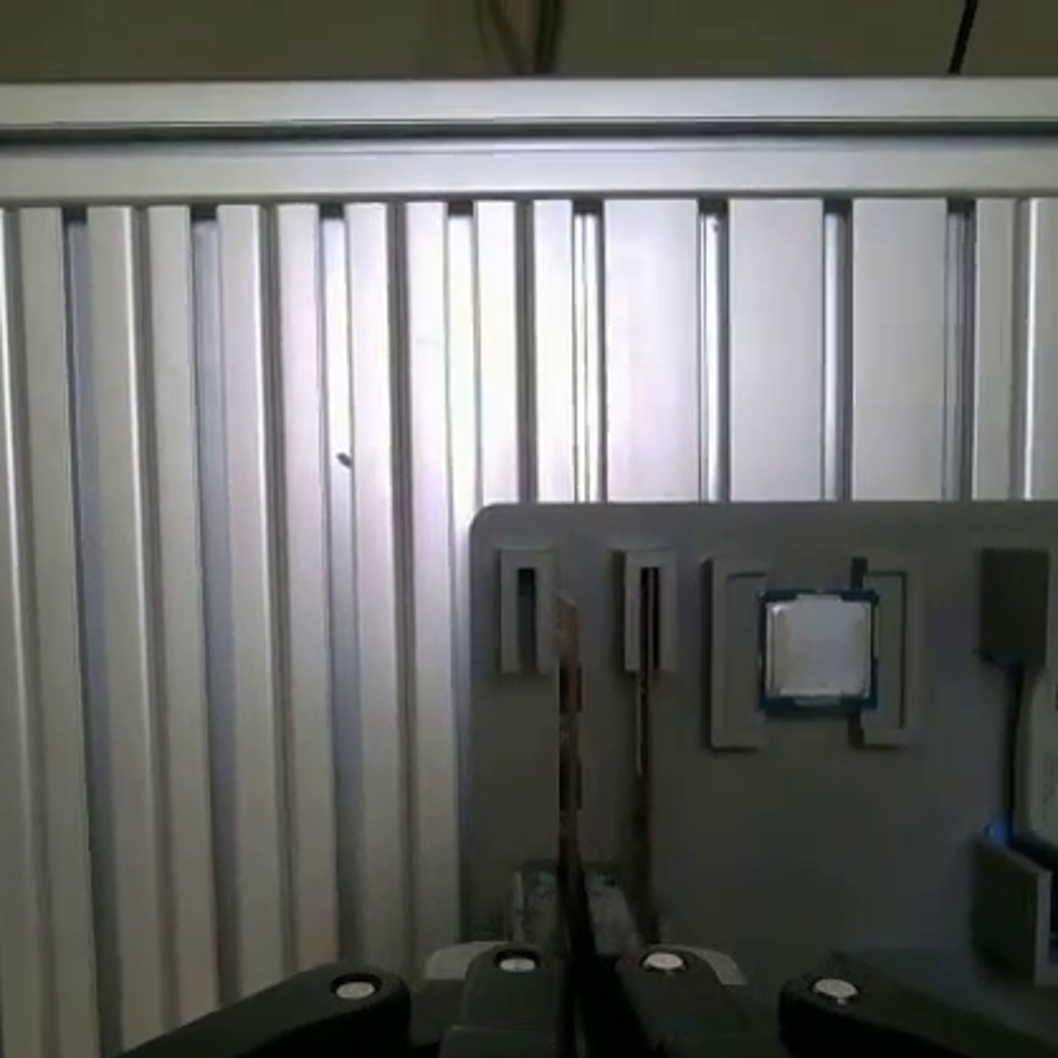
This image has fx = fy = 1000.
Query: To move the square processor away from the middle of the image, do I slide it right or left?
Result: Right.
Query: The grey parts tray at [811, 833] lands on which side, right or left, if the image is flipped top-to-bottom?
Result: Right.
